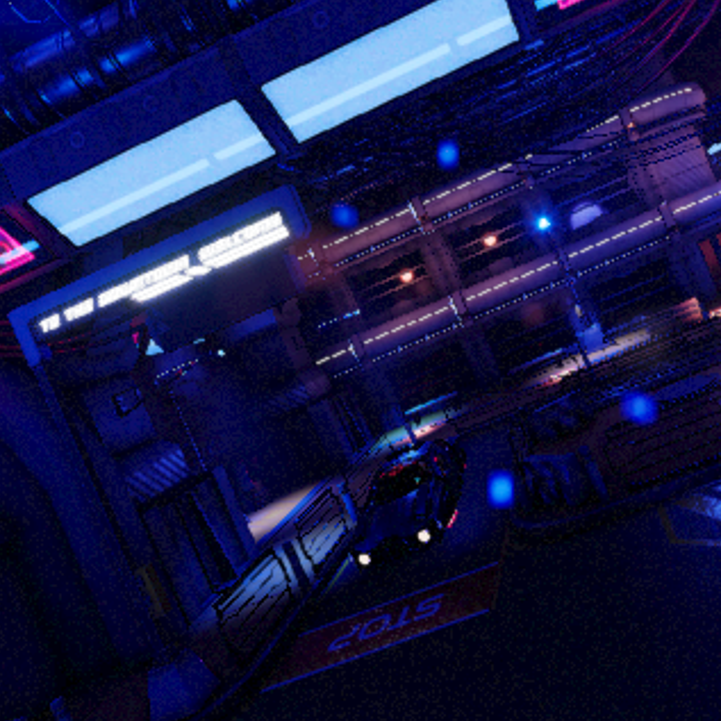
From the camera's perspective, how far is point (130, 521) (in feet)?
57.8

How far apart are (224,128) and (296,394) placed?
60.4 ft

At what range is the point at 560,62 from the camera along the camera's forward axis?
73.1 ft

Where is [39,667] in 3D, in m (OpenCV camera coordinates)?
(-6.58, 6.38, 17.38)

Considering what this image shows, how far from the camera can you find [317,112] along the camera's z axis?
13393 mm

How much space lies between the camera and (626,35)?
1215cm

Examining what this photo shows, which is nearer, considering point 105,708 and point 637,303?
point 105,708

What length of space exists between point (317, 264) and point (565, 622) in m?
25.3

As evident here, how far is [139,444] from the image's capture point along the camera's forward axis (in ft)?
67.2

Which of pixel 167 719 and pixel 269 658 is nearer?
pixel 167 719

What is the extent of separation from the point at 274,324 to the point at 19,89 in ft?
57.3

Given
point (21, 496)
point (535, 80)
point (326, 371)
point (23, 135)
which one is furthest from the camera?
point (326, 371)

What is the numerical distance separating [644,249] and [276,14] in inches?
873

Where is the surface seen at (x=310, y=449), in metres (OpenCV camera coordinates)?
(-1.78, 3.45, 30.89)

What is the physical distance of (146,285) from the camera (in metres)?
12.4

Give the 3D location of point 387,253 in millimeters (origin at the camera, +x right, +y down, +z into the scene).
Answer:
(1473, -5122, 33771)

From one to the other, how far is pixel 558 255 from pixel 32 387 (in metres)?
20.9

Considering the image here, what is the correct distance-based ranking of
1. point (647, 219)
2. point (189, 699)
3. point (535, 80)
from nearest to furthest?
point (189, 699) → point (535, 80) → point (647, 219)

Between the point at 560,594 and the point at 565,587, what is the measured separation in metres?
0.18

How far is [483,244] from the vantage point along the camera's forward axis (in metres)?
32.6

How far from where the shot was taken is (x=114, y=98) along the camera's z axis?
44.5 ft

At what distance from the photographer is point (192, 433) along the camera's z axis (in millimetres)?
28509
